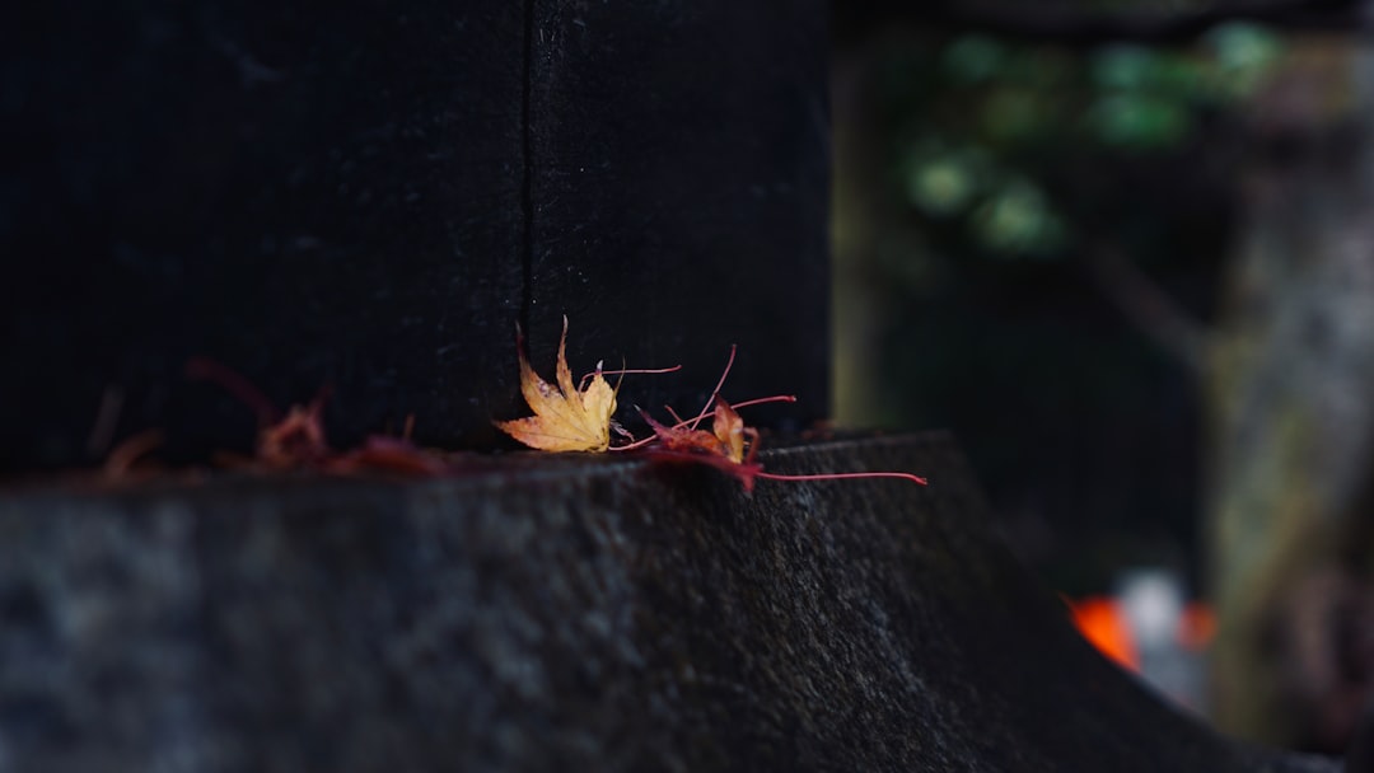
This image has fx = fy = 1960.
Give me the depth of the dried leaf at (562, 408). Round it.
about 67 cm
